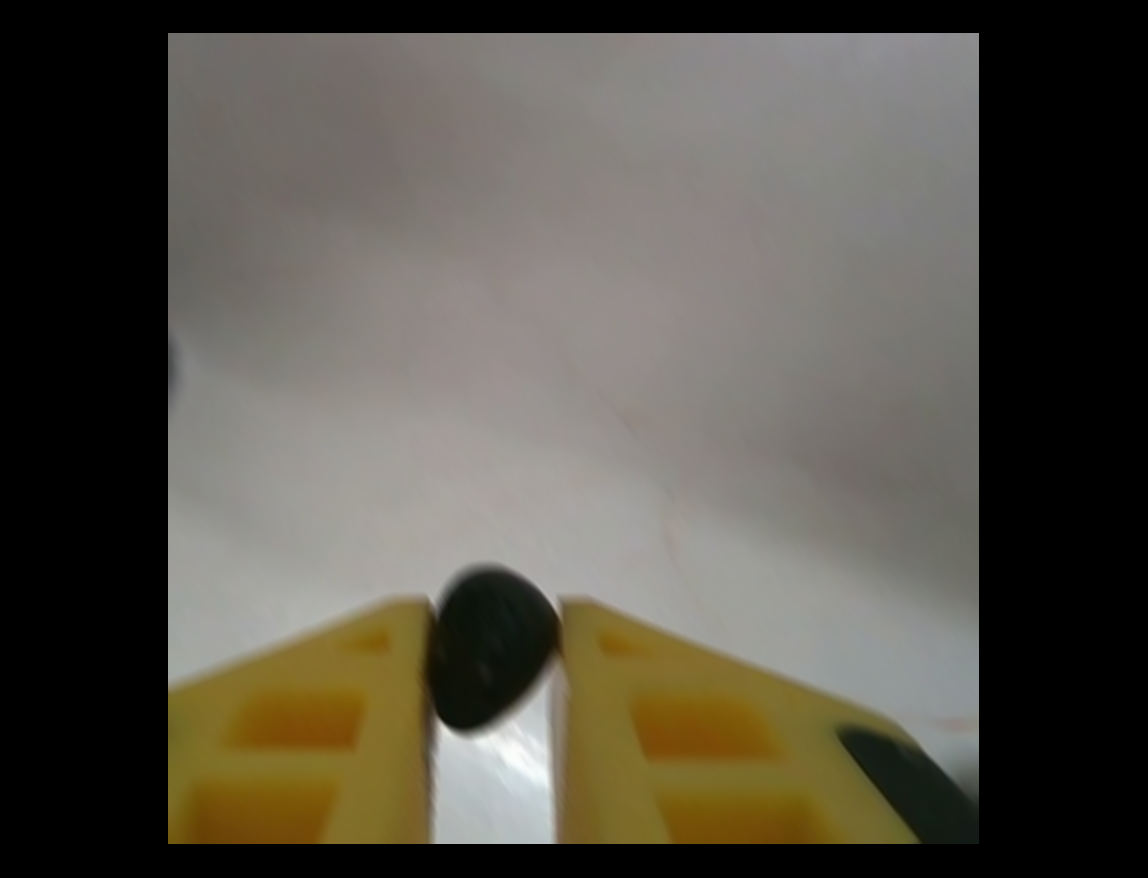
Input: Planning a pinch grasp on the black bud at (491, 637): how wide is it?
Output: 0.012 metres
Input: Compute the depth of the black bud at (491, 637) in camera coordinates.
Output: 0.080 metres
